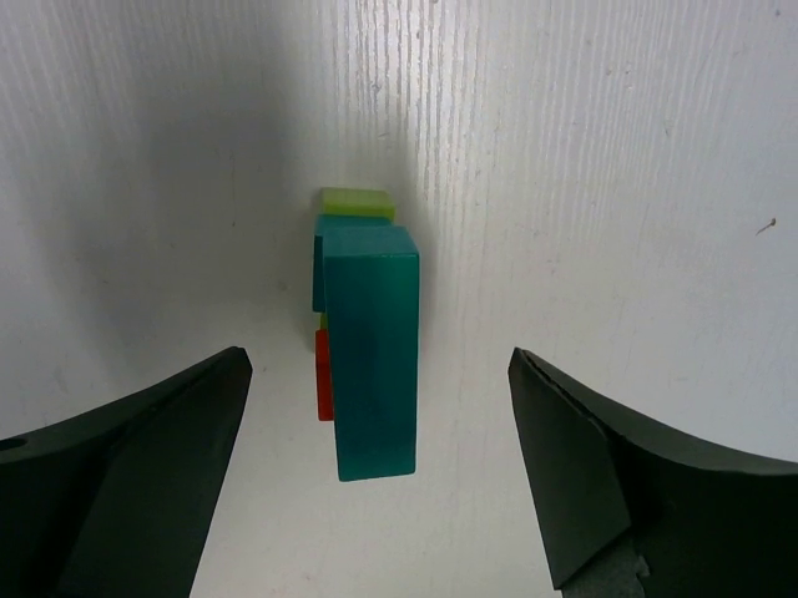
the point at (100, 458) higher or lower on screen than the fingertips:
Lower.
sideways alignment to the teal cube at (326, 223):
0.7 in to the left.
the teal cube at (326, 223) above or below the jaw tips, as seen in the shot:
Above.
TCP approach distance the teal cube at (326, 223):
1.6 in.
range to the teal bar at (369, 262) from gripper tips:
1.5 in.
